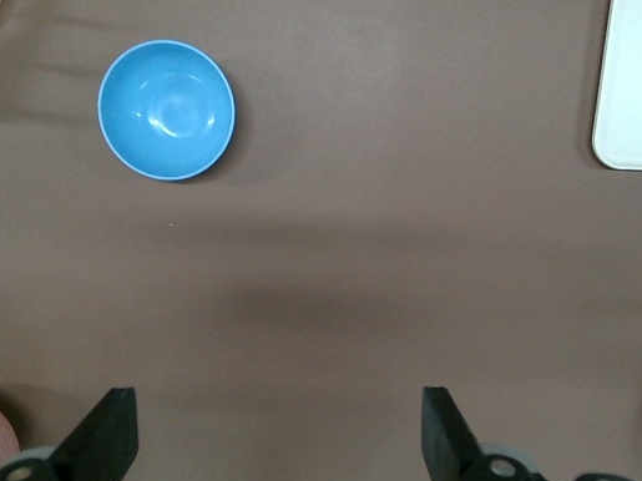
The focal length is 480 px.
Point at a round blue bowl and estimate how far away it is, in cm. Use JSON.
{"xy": [167, 111], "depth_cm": 51.0}
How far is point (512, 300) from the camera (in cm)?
55.7
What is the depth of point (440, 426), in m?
0.124
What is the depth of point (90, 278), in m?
0.555
